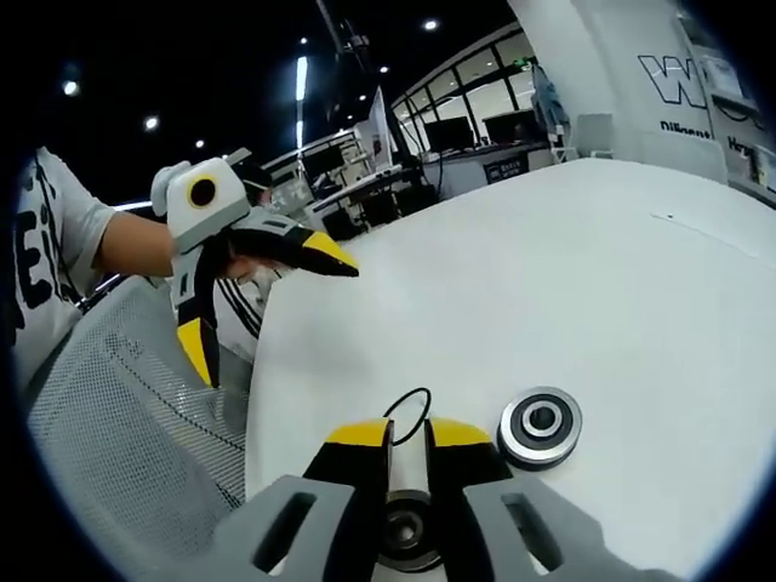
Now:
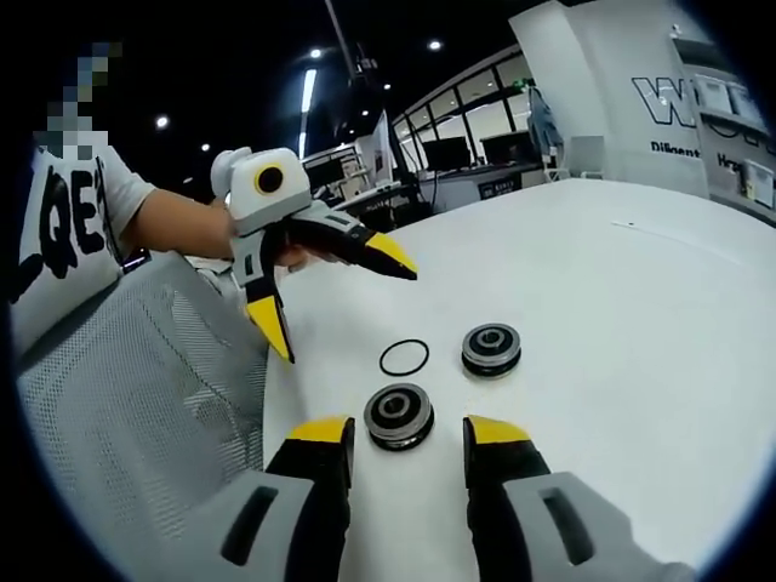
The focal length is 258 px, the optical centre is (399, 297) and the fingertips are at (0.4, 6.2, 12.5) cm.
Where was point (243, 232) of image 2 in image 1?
[183, 249]
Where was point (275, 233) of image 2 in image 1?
[218, 245]
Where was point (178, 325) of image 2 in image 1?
[149, 358]
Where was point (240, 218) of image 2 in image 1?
[178, 236]
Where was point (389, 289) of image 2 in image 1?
[384, 289]
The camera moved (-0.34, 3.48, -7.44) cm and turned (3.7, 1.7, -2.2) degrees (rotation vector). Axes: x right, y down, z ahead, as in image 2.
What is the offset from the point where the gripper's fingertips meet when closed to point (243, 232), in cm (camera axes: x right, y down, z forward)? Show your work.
Match in image 1: (183, 249)
Lens distortion: too large to triangulate
Depth ≈ 19.0 cm
Right of the camera ≈ -13.6 cm
Down from the camera ≈ -5.7 cm
From the fingertips = (right, down, depth) - fingertips = (-13.6, -5.7, 19.0) - (0.4, 6.2, 12.5) = (-14.0, -11.9, 6.5) cm
Between the fingers? no
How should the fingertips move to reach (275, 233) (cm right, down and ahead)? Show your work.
Match in image 1: (218, 245)
Lens distortion: too large to triangulate
Depth ≈ 21.6 cm
Right of the camera ≈ -11.5 cm
Down from the camera ≈ -6.0 cm
From the fingertips = (right, down, depth) - fingertips = (-11.5, -6.0, 21.6) - (0.4, 6.2, 12.5) = (-11.9, -12.2, 9.1) cm
Between the fingers? no
